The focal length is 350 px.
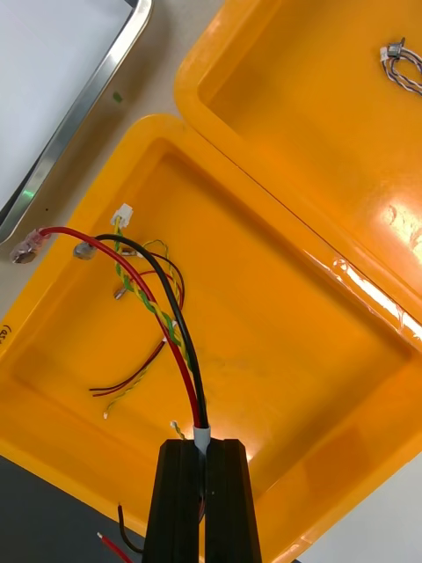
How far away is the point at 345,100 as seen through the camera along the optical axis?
0.273 meters

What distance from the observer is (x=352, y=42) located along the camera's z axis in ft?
0.859

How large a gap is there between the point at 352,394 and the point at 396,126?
0.252 meters

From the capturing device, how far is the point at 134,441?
367 mm

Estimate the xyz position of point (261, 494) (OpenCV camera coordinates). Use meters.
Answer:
(0.066, 0.242, 0.389)

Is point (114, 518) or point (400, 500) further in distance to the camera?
point (400, 500)

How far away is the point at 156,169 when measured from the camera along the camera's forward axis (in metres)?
0.288

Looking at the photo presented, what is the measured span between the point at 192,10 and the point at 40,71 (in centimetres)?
12.6

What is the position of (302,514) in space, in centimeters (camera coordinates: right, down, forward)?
(9.6, 22.5, 33.1)

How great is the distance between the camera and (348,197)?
0.968 feet

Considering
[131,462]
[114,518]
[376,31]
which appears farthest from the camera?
[131,462]

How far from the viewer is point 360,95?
0.272 meters

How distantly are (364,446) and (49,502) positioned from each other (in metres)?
0.346

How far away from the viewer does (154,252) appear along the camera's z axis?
309 millimetres

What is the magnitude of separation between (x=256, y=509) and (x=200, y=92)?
413mm

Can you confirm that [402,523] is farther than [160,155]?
Yes

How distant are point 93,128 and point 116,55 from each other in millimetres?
61

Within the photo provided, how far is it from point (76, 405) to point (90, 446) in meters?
0.043

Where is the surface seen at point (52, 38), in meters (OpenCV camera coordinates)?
(-0.115, -0.185, 0.261)

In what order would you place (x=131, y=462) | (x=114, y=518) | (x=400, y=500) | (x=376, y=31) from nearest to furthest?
(x=376, y=31)
(x=114, y=518)
(x=131, y=462)
(x=400, y=500)

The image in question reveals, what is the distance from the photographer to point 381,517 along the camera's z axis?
0.405 metres

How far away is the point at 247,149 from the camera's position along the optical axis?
0.224 m

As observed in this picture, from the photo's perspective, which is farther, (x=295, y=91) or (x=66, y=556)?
(x=66, y=556)
